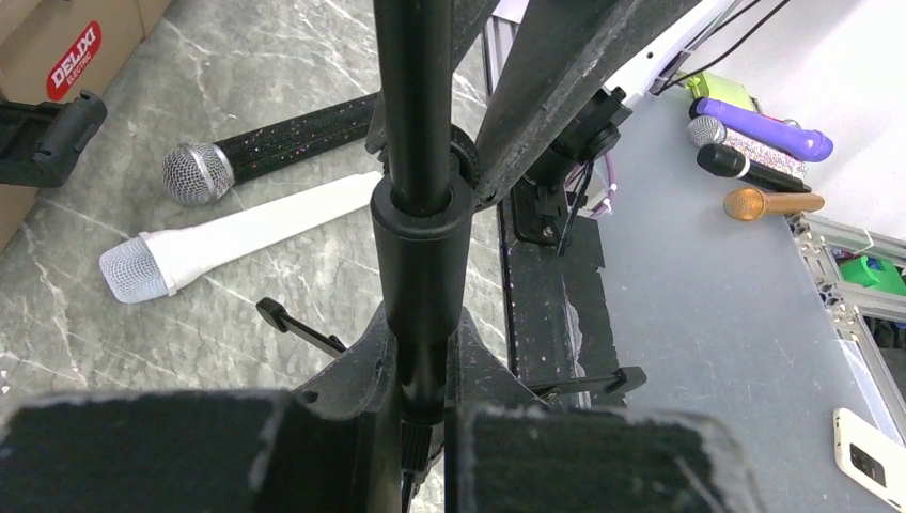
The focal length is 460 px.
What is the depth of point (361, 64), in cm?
54.5
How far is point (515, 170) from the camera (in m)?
0.10
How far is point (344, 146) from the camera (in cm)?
47.8
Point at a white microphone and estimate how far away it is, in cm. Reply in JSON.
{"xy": [158, 261], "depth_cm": 31.6}
